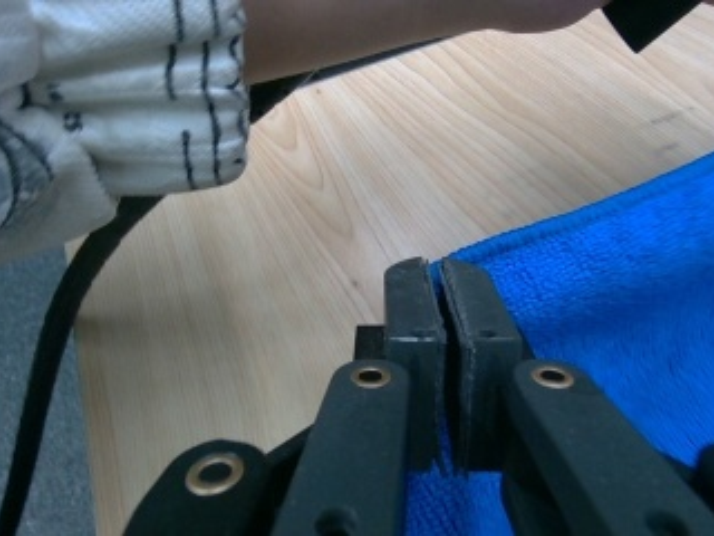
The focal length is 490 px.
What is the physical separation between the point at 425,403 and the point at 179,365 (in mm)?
148

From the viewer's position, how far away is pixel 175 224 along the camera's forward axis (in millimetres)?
255

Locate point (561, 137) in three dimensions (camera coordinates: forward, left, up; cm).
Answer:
(26.1, -11.4, 7.2)

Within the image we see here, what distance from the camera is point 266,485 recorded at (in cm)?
5.8

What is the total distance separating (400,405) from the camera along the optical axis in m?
0.065

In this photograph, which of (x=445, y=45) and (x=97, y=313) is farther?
(x=445, y=45)

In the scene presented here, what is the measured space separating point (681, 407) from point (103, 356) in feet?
0.733

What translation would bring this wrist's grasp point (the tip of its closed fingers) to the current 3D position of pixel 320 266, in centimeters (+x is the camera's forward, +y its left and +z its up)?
(11.3, 3.3, 0.9)

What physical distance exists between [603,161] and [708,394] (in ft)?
0.429

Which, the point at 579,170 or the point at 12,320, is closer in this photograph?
the point at 579,170

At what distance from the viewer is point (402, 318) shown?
0.084m

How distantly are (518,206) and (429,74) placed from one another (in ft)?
0.437

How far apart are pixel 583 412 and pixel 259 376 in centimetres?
15.0

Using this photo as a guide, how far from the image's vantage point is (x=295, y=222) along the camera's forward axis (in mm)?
245

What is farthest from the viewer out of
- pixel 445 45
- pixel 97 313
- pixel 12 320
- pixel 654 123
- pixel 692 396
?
pixel 12 320

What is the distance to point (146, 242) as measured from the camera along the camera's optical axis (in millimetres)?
249

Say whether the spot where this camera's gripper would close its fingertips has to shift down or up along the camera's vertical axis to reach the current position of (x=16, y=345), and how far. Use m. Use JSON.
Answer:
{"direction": "down", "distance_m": 0.165}

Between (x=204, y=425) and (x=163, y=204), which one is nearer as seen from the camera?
(x=204, y=425)

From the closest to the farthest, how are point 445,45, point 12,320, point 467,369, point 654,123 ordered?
1. point 467,369
2. point 654,123
3. point 445,45
4. point 12,320

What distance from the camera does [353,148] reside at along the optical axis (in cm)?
27.7

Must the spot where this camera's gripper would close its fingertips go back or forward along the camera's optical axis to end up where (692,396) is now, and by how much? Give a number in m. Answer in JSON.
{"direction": "forward", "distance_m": 0.049}

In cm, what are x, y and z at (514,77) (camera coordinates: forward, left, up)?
(30.5, -10.2, 12.3)

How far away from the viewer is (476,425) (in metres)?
0.078

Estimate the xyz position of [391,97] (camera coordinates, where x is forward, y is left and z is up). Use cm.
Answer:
(30.6, -2.2, 10.8)

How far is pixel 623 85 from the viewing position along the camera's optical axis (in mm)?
285

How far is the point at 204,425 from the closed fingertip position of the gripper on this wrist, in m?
0.113

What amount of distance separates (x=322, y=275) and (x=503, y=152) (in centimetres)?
12.2
